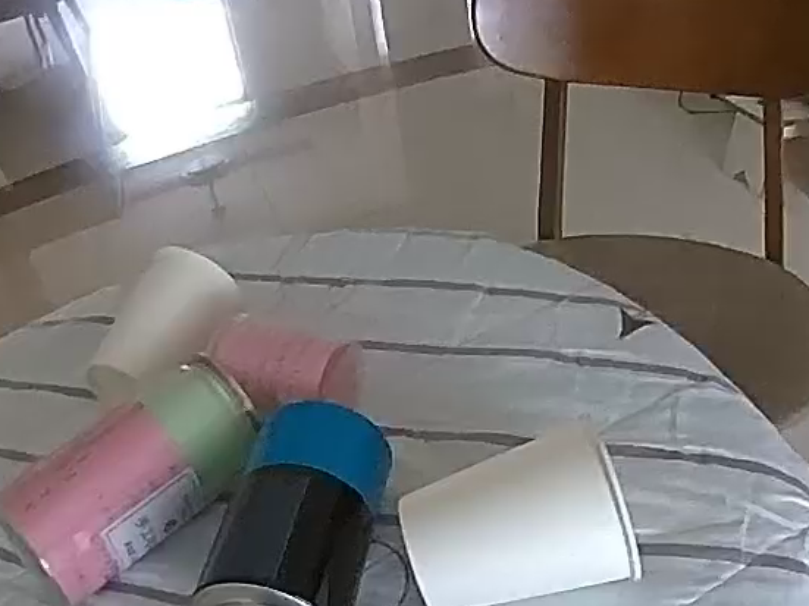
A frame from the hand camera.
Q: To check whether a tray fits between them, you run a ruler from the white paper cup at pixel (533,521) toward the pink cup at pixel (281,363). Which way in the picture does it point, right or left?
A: left
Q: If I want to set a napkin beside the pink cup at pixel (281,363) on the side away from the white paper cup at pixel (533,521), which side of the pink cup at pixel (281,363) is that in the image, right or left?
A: left
